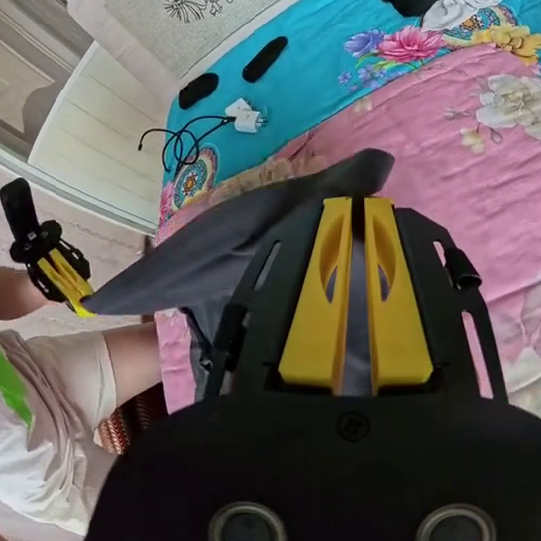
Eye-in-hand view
Q1. From where the camera sits, does the spot at pixel (428, 331) lie nearer than the spot at pixel (277, 83)?
A1. Yes

Q2. From where the camera sits, does the spot at pixel (152, 211) lie nearer than the spot at pixel (246, 69)?
A2. No

Q3. From where the camera sits, does the spot at pixel (159, 59) lie nearer than the spot at pixel (535, 390)?
A3. No

Q4. Looking at this photo, what's the depth of the spot at pixel (129, 331)? No need to be exact. Say it as you would aloud.
A4. Seventy-one centimetres

Q5. Find the real distance, not the image one, between the spot at pixel (152, 211) and the spot at pixel (428, 331). No need to be exact. Say it as you would aloud.
A5. One hundred eighty-four centimetres

Q6. dist the spot at pixel (277, 83) to the spot at pixel (535, 390)? No need to be exact. Say it as you would aloud.
A6. Sixty-eight centimetres

